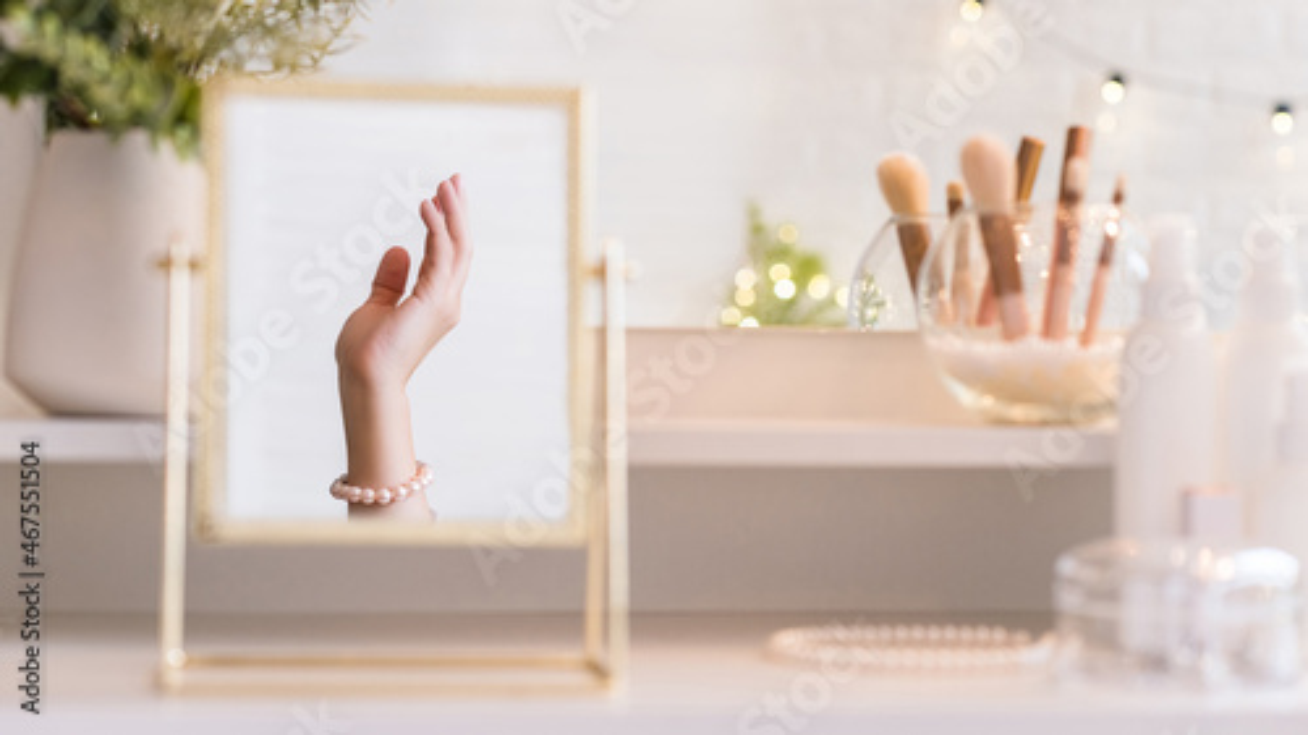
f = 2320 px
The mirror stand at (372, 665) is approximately 8.2 in in width.
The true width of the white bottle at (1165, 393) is 1.7 in.
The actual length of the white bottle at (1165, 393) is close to 5.9 in.
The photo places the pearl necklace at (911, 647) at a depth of 44.6 in.
